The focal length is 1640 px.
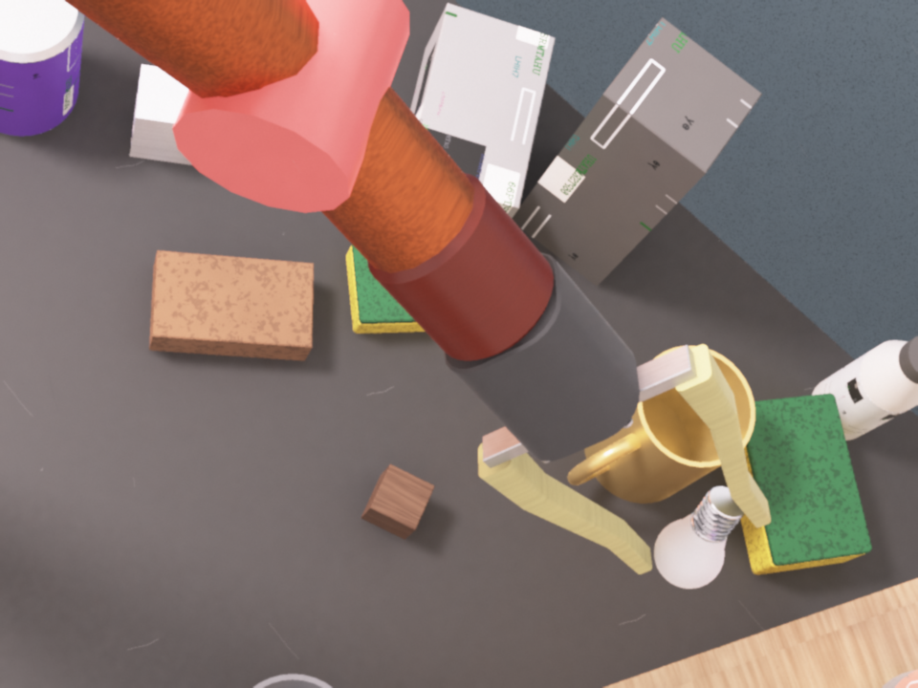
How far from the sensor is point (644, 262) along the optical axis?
113.9cm

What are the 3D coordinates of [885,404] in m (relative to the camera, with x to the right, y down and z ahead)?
(0.276, 0.039, 1.060)

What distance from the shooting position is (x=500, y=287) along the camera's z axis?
1.809 ft

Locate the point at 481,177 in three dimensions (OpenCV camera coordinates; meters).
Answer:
(0.014, -0.107, 1.053)

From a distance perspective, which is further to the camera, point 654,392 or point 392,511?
point 392,511

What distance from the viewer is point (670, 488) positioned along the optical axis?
1.044 meters

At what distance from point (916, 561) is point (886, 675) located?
0.422 metres

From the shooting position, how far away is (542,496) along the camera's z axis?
2.119 feet

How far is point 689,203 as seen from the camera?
167.3 centimetres

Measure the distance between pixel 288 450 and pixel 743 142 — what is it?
68.4cm

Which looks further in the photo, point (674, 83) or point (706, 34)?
point (706, 34)

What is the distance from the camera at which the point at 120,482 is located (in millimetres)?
1001

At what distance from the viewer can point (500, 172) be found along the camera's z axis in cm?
105.7

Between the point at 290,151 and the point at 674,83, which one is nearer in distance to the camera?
the point at 290,151

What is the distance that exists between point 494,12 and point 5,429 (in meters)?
0.831

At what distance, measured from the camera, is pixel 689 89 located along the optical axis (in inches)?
37.78

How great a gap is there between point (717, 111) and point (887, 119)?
0.484 m
